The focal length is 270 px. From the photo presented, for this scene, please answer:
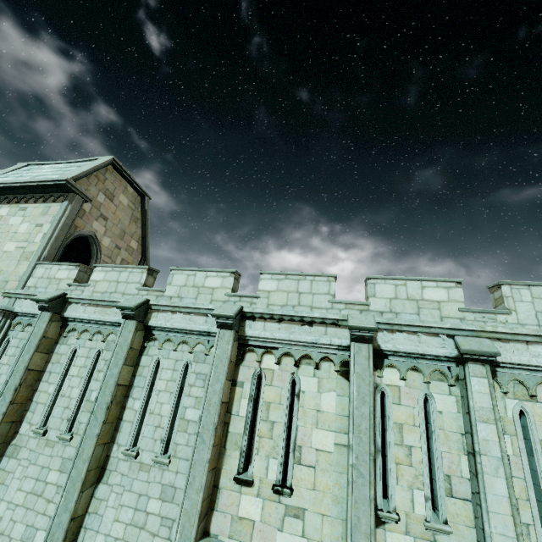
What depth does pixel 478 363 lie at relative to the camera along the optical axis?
20.6 ft

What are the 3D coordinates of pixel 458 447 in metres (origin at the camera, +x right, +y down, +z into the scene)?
(4.15, 3.90, 5.99)

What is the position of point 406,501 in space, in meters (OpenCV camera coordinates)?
(2.89, 4.93, 5.79)

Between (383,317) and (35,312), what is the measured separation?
461 inches

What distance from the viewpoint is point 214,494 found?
6.54 meters

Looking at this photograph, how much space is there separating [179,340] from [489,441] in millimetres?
7996

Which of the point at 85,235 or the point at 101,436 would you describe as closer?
the point at 101,436

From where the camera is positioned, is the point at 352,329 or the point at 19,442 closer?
the point at 352,329

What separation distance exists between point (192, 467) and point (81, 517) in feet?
10.8

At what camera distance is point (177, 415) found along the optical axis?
24.7ft

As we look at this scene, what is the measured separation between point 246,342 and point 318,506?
4090 millimetres

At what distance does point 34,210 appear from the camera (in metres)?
12.4

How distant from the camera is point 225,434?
705cm

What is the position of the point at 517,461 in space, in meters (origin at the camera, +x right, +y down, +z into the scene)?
(5.18, 4.01, 5.69)

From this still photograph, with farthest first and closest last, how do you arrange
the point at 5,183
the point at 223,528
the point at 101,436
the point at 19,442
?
1. the point at 5,183
2. the point at 19,442
3. the point at 101,436
4. the point at 223,528

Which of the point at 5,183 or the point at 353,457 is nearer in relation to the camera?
the point at 353,457

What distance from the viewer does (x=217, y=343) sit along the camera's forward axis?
752cm

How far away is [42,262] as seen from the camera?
10.7m

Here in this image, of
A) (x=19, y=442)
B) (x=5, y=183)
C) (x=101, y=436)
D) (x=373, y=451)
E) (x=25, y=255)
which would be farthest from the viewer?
(x=5, y=183)

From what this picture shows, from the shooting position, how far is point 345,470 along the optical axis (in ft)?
20.4

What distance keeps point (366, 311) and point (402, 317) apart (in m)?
0.91

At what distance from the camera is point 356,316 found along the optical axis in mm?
6969

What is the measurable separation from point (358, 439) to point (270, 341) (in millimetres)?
3108
